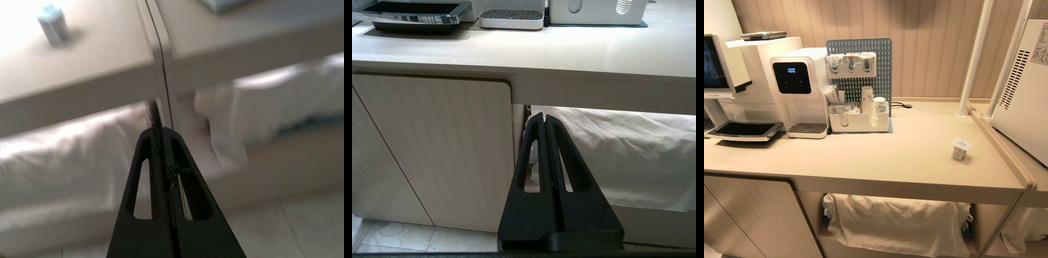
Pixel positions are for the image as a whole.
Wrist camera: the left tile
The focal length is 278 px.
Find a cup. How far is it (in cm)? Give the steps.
Location: (53, 25)
Endpoints: (43, 30), (64, 19)
Apparent size = sqrt((64 - 43)^2 + (30 - 19)^2) = 24 px
True size: about 4.6 cm
Distance from the camera = focal length * true size / apparent size = 278 * 4.6 / 24 = 53.3 cm
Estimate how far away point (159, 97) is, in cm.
55.0
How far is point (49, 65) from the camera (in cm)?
51.8
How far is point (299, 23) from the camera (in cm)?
44.9
